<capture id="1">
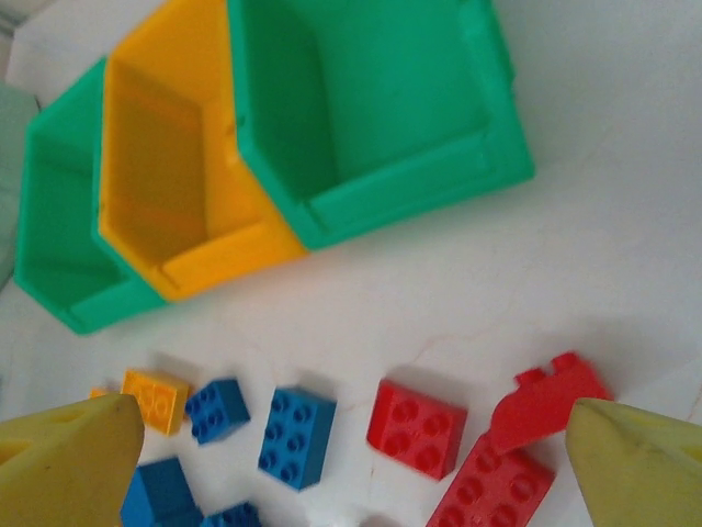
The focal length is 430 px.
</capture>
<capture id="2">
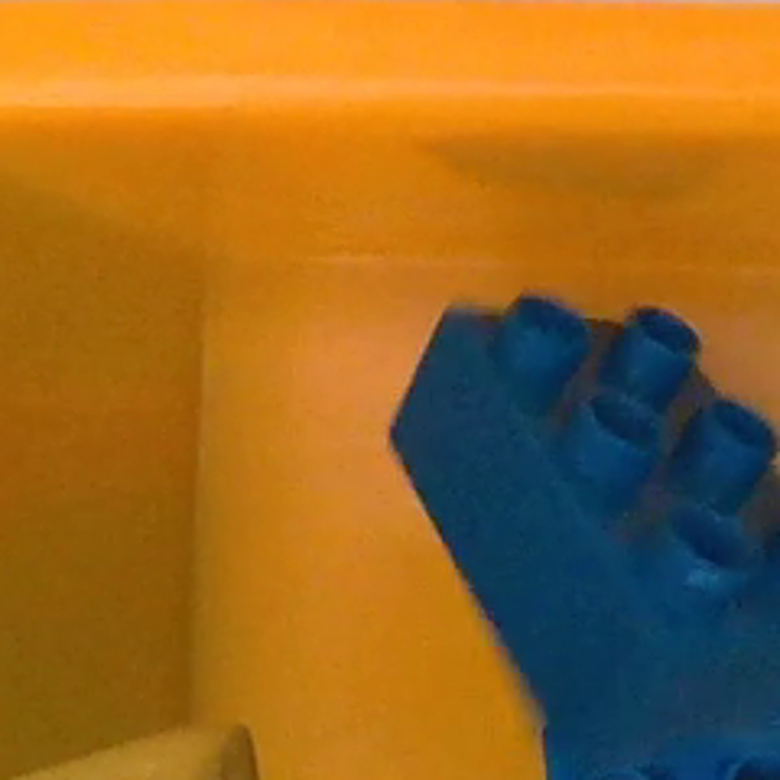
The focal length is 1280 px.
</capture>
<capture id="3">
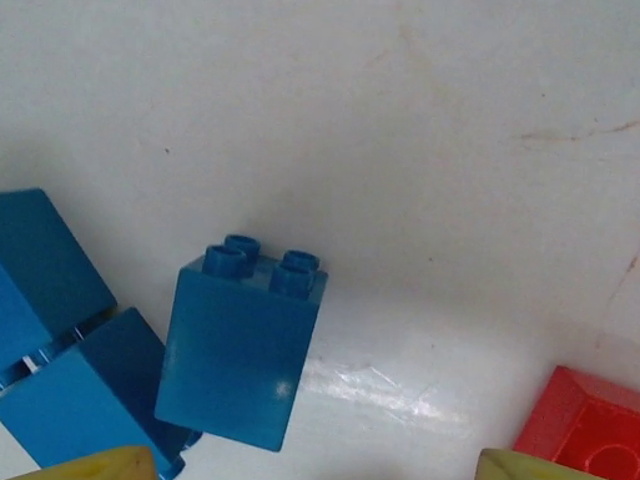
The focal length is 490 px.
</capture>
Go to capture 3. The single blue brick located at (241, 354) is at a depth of 0.111 m.
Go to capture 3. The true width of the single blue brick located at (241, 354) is 0.032 m.
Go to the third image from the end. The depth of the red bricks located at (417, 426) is 0.202 m.
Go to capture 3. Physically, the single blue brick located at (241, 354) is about 0.050 m in length.
